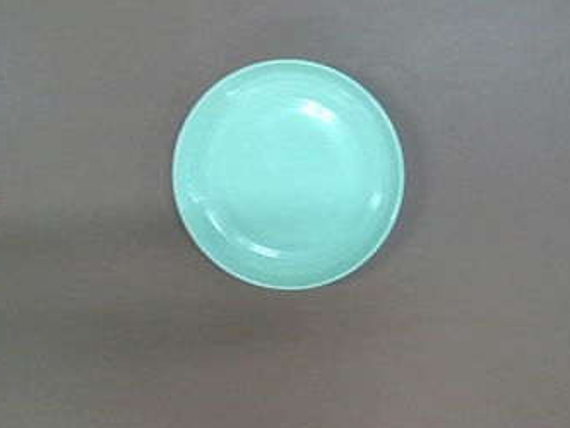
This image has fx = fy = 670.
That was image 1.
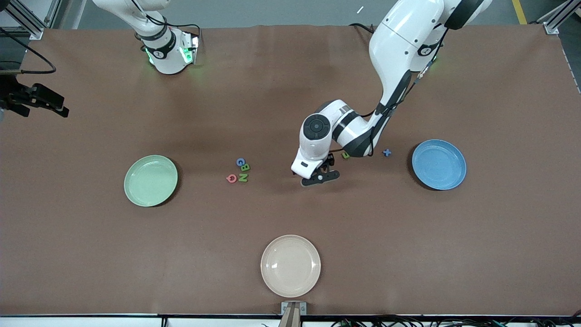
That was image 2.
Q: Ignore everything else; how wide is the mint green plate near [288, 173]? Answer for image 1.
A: around 20.1 cm
